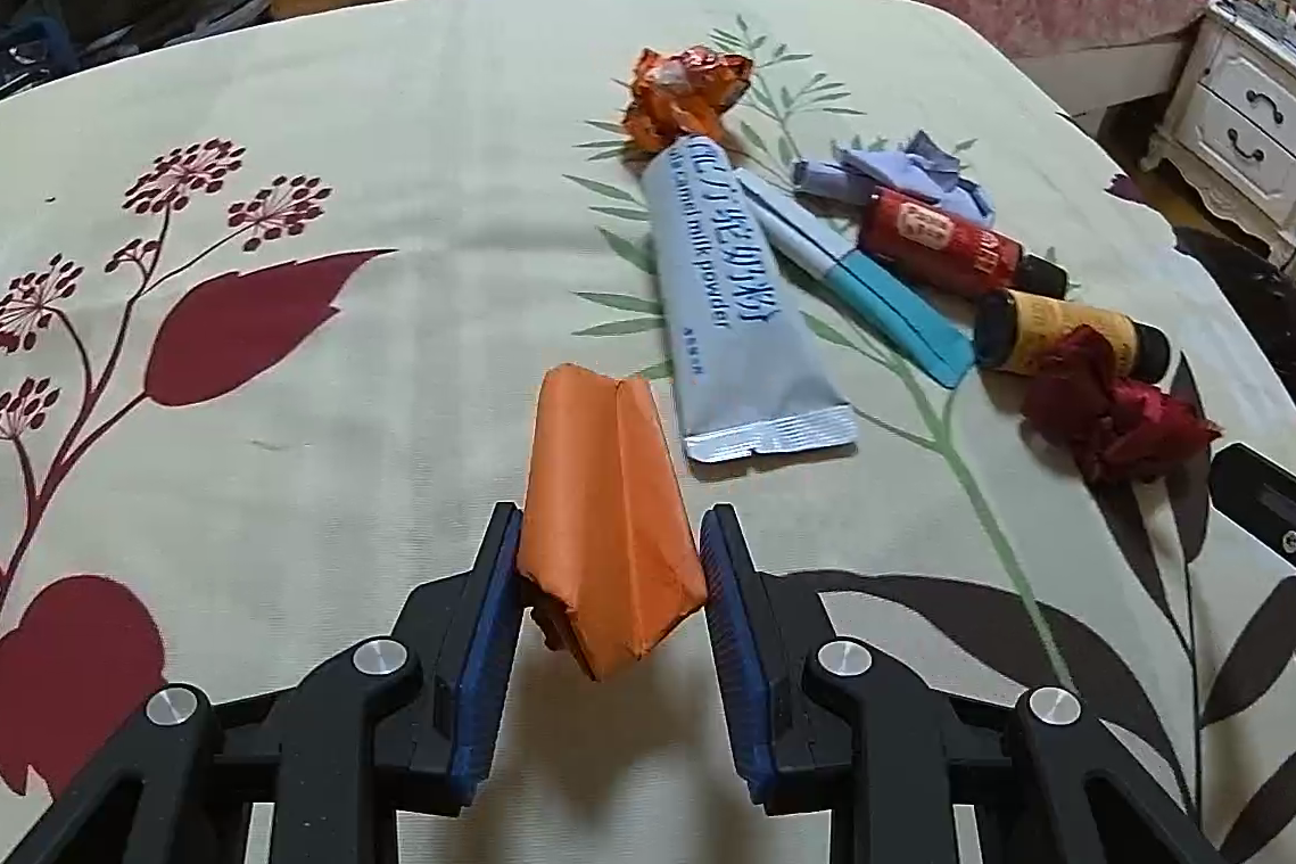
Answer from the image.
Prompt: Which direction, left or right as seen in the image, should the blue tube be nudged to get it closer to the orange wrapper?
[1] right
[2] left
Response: [2] left

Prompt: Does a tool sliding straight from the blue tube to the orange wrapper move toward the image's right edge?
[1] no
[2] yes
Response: [1] no

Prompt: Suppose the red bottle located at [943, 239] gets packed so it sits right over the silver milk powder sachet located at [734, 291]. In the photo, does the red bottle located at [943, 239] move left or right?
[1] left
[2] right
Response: [1] left

